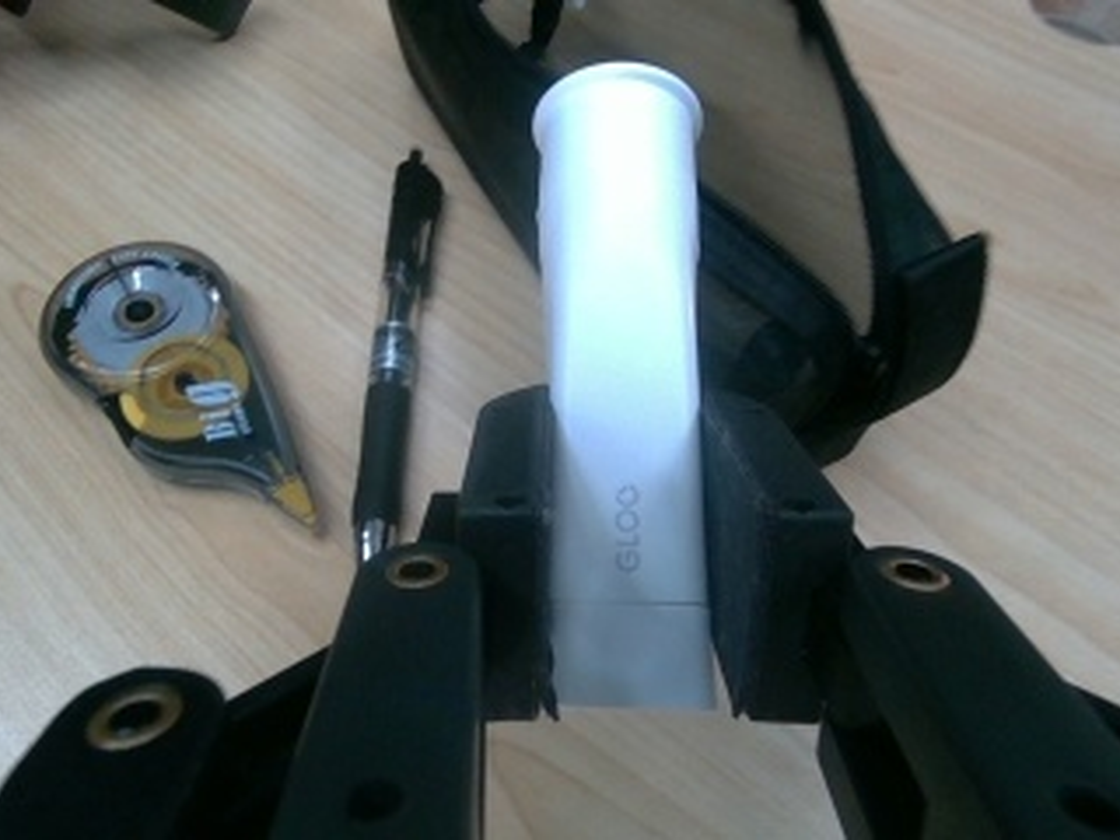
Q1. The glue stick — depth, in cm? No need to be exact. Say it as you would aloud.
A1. ten centimetres

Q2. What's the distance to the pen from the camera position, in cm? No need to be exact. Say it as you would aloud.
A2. twenty centimetres

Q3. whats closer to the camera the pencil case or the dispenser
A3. the pencil case

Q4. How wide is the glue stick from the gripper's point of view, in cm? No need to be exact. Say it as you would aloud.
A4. two centimetres

